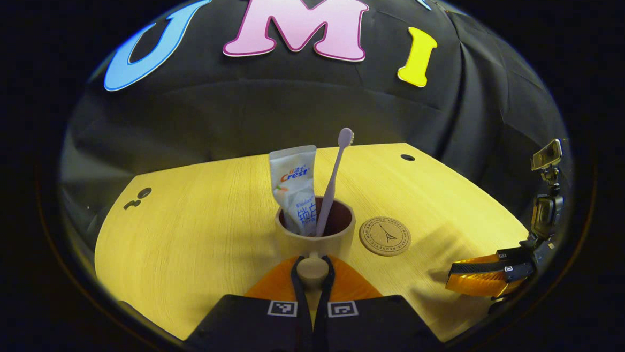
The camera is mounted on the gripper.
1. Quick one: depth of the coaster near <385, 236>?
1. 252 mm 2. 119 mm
1.
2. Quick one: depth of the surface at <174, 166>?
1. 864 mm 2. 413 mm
2.
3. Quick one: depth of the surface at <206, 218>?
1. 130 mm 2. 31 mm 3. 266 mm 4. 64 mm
3.
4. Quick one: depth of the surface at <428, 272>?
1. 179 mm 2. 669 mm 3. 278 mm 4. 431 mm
1.
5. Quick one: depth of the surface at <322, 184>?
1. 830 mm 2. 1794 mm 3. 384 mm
3.
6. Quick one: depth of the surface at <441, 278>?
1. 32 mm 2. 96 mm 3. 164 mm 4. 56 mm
3.
